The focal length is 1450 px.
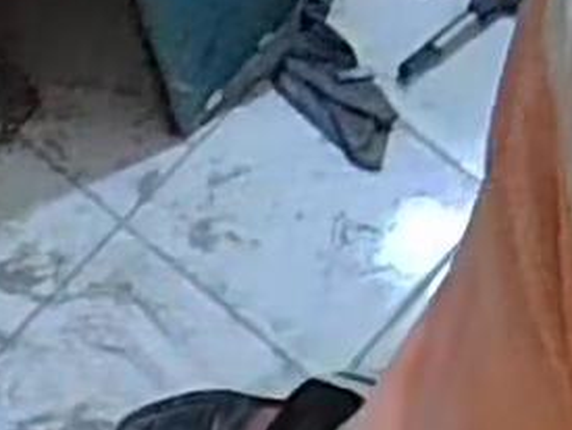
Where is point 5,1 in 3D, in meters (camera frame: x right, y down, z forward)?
(-0.300, -0.229, 1.533)

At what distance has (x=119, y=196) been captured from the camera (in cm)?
164.2

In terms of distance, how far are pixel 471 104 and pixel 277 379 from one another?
0.404 m

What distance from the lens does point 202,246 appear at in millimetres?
1626

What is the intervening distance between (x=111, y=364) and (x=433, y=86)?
488 mm

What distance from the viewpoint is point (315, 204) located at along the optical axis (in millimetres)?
1653

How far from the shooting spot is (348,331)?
159.3 cm

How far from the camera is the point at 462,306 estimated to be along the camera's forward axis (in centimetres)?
38.9

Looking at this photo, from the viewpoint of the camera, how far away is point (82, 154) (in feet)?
5.405

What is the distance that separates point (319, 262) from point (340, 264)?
0.93 inches

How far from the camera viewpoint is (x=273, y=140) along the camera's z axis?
1.675 metres

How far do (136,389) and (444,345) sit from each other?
119.8 cm

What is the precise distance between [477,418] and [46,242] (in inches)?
49.96

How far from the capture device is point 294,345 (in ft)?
5.214

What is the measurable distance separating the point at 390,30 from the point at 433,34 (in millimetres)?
51

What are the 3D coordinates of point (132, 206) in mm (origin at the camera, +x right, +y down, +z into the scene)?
(-175, -9, 1641)

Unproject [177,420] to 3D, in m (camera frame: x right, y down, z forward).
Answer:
(-0.112, 0.212, 1.486)

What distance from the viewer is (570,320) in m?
0.318
